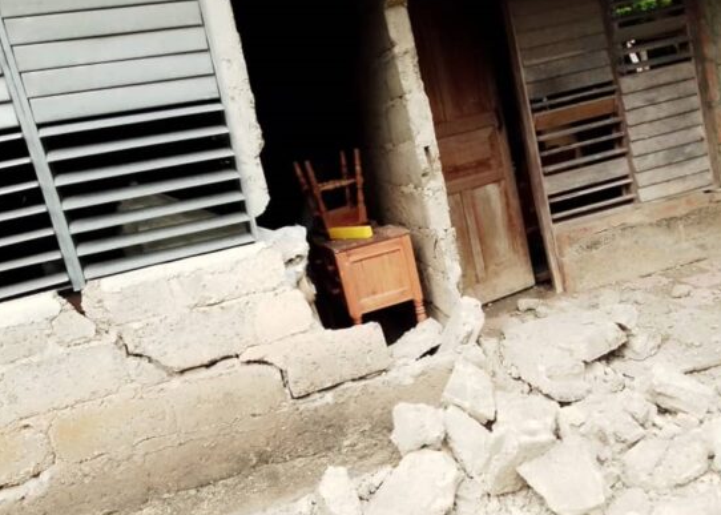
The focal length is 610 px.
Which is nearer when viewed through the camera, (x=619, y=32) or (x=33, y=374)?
(x=33, y=374)

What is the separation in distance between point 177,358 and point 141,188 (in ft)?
2.71

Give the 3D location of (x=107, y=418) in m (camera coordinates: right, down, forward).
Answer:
(-1.18, 0.75, 2.91)

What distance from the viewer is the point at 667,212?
4935mm

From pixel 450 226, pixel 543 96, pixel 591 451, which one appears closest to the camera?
pixel 591 451

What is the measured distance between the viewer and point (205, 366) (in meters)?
2.99

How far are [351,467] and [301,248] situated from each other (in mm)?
1163

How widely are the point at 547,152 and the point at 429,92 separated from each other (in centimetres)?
107

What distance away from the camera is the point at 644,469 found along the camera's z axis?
2639 millimetres

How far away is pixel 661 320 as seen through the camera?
404 centimetres

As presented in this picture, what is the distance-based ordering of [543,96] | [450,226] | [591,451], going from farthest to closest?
[543,96], [450,226], [591,451]

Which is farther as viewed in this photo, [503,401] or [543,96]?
[543,96]

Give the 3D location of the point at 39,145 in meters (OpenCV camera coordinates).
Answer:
(-1.43, -0.50, 2.77)

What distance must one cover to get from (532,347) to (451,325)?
1.76 ft

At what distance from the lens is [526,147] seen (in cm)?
491

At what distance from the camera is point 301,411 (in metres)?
3.08

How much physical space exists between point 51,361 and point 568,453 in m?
2.36

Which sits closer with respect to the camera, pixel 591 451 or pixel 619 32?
pixel 591 451

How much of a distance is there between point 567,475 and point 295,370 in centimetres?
134

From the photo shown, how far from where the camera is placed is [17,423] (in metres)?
2.85

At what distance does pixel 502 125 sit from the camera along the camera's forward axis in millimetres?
5018

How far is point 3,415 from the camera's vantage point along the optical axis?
2.83 metres

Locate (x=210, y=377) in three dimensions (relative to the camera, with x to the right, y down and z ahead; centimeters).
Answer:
(-72, 58, 298)
